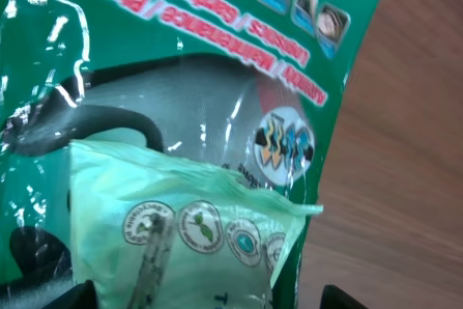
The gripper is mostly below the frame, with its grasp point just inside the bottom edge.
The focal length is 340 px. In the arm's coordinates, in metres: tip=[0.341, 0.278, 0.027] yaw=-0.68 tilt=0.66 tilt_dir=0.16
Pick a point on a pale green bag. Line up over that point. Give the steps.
Pale green bag: at (161, 205)
Where the gripper would land: (206, 300)
Gap right in the picture ≈ -0.010 m
Gap up in the picture ≈ 0.027 m
Picture right, in the arm's axes = (cos(yaw), sin(yaw)) = (cos(-0.68), sin(-0.68)) = (0.778, -0.629)
Picture up, in the arm's axes = (-sin(yaw), cos(yaw)) = (0.629, 0.778)
Move = gap right · picture right + gap up · picture up = -0.010 · (0.778, -0.629) + 0.027 · (0.629, 0.778) = (0.009, 0.027) m
Target = tip + move = (0.341, 0.278) + (0.009, 0.027) = (0.350, 0.305) m
Length of the move = √(0.009² + 0.027²) = 0.028 m
Lined up before moving (within 0.02 m)? 0.028 ≥ 0.02, so no
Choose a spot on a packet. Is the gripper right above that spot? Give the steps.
Packet: at (197, 75)
Where the gripper would land: (206, 300)
Gap right in the picture ≈ 0.007 m, after correcting for the viewing angle (in raw pixels, the point is left of the landing spot)
Gap up in the picture ≈ 0.073 m
Picture right, in the arm's axes = (cos(yaw), sin(yaw)) = (cos(-0.68), sin(-0.68)) = (0.778, -0.629)
Picture up, in the arm's axes = (-sin(yaw), cos(yaw)) = (0.629, 0.778)
Move = gap right · picture right + gap up · picture up = 0.007 · (0.778, -0.629) + 0.073 · (0.629, 0.778) = (0.051, 0.052) m
Target = tip + move = (0.341, 0.278) + (0.051, 0.052) = (0.392, 0.330) m
Length of the move = √(0.051² + 0.052²) = 0.073 m
Lined up (within 0.02 m)? 0.073 ≥ 0.02, so no
